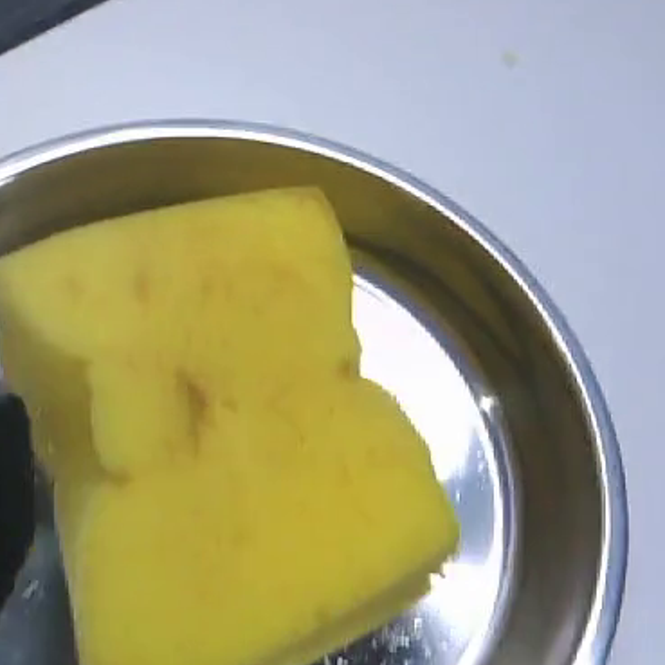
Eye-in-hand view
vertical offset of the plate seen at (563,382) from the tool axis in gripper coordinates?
7.1 cm down
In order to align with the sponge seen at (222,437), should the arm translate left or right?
Left
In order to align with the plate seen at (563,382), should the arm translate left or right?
Right
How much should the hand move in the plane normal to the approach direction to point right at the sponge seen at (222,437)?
4.1 cm to the left; 5.1 cm down
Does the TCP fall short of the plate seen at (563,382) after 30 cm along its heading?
No
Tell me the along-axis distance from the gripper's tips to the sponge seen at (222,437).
Approx. 9.4 cm
